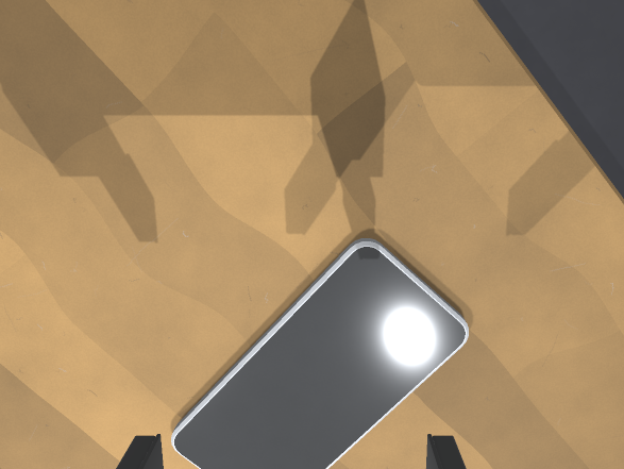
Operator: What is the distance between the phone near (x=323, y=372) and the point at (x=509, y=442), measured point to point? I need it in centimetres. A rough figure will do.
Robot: ~10 centimetres
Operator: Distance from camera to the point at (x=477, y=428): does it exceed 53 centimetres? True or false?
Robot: false
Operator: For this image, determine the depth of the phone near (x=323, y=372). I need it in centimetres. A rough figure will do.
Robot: ~23 centimetres
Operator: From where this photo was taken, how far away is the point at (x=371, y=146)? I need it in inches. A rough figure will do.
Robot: ~8 inches
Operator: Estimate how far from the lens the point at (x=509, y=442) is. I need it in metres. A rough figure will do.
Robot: ~0.25 metres
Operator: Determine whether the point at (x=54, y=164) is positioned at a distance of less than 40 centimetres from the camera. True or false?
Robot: true
